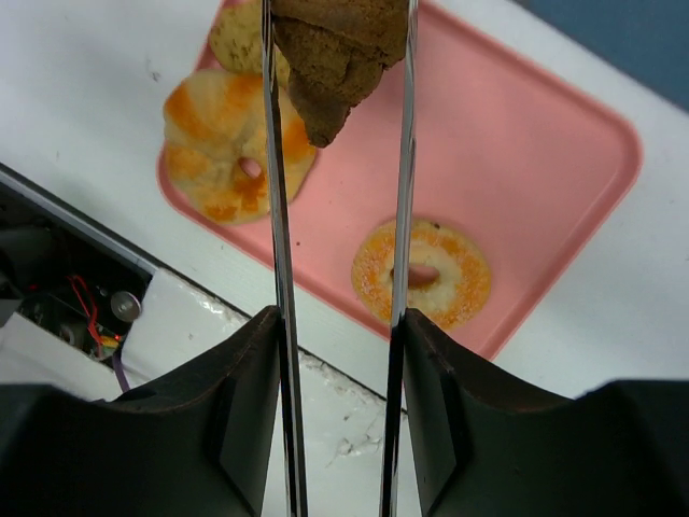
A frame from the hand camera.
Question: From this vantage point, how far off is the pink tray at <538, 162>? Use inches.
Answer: 11.5 inches.

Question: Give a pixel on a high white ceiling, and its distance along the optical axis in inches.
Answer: I'd need a view that shows the high white ceiling, and this one doesn't.

